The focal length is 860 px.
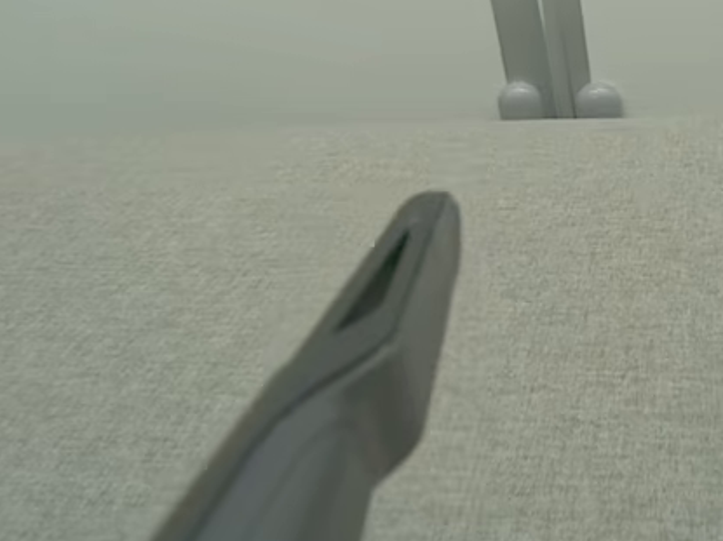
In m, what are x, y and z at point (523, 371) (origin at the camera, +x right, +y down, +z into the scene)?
(0.049, 0.031, 0.266)

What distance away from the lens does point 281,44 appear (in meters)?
0.77

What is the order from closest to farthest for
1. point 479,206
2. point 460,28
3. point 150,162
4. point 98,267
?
1. point 479,206
2. point 98,267
3. point 150,162
4. point 460,28

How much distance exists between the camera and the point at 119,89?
0.87m

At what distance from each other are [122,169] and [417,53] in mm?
343

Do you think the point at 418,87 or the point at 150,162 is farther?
the point at 418,87

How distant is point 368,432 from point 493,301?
0.21m

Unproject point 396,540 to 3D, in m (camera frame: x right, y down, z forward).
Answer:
(0.010, 0.068, 0.234)

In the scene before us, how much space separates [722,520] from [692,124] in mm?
215

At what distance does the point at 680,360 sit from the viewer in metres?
0.25

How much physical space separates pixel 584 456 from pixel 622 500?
0.02 meters

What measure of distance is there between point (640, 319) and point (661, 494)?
6.6 centimetres

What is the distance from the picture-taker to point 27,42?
870mm

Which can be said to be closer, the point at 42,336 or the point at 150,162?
the point at 42,336

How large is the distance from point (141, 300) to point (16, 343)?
0.04m

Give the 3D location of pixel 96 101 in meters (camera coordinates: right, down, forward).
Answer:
(-0.244, -0.163, 0.887)

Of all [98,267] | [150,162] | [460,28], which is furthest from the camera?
[460,28]

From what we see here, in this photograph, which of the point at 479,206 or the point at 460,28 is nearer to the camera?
the point at 479,206

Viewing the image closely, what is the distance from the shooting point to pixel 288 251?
35.4 cm

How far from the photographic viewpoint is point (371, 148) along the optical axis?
0.42 metres

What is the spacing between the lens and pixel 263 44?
779 mm

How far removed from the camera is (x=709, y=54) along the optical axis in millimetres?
624

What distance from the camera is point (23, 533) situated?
275 mm
